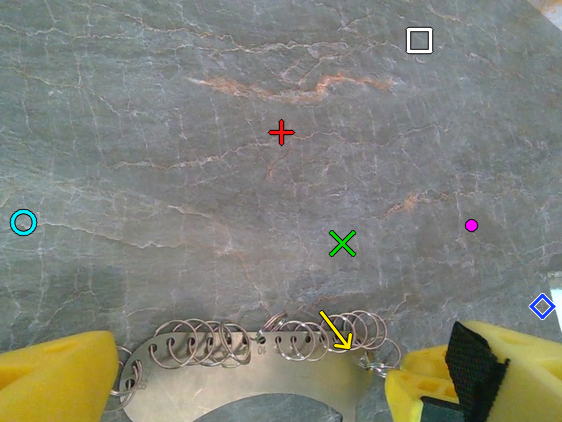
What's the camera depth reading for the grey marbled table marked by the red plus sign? Approximately 22.9 cm
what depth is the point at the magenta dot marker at Approximately 30.6 cm
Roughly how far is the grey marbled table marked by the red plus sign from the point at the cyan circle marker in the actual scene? Approximately 15.1 cm
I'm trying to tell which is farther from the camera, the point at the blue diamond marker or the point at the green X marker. The point at the blue diamond marker
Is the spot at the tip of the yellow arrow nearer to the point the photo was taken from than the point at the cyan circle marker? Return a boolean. False
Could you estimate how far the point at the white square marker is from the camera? Approximately 32.3 cm
